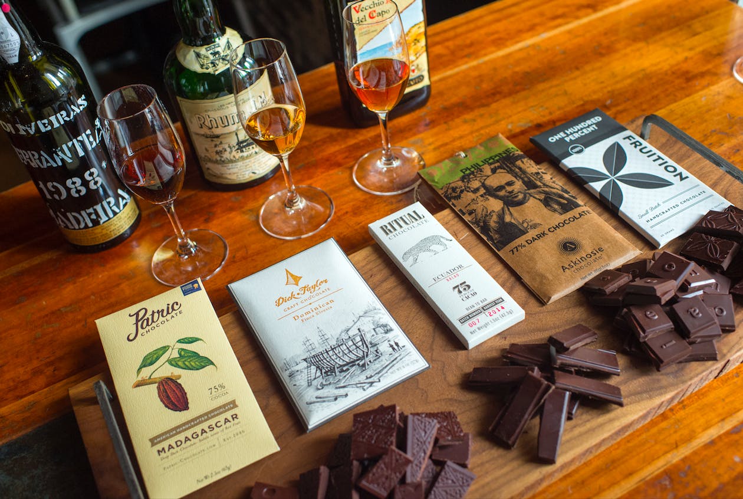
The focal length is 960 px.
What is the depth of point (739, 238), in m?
0.701
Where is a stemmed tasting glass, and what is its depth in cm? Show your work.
Pixel: (157, 179)
Edges: (120, 88), (197, 276)
Size in the image = sqrt((197 - 120)^2 + (276 - 88)^2) = 203 px
True size: about 15.2 cm
Distance = focal length * true size / size in the image = 960 * 15.2 / 203 = 71.9 cm
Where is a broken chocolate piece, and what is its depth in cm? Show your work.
Pixel: (519, 410)
Edges: (499, 442), (556, 373)
Size in the image = sqrt((556 - 499)^2 + (442 - 373)^2) = 89 px
True size: about 5.9 cm
Distance = focal length * true size / size in the image = 960 * 5.9 / 89 = 63.6 cm
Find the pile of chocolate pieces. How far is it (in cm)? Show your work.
Pixel: (548, 385)
Edges: (489, 430), (612, 351)
Size in the image = sqrt((612 - 489)^2 + (430 - 351)^2) = 146 px
True size: about 9.8 cm
Distance = focal length * true size / size in the image = 960 * 9.8 / 146 = 64.4 cm
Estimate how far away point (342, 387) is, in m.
0.667
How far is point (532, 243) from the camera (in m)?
0.737
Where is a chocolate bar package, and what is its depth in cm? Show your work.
Pixel: (528, 218)
Edges: (446, 160), (601, 270)
Size in the image = sqrt((601 - 446)^2 + (270 - 160)^2) = 190 px
True size: about 14.9 cm
Distance = focal length * true size / size in the image = 960 * 14.9 / 190 = 75.3 cm
